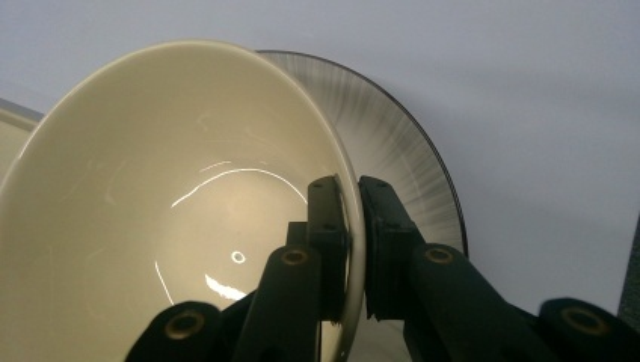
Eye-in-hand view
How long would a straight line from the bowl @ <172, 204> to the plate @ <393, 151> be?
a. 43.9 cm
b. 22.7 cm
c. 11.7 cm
c
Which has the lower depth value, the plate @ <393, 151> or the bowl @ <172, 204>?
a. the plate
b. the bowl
a
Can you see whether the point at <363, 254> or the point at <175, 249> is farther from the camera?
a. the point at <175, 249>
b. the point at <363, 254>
a
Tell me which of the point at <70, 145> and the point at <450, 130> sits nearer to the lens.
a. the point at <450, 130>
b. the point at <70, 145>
b
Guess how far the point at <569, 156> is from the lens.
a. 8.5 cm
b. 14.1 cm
b
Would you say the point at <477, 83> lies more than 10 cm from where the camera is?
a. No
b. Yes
b
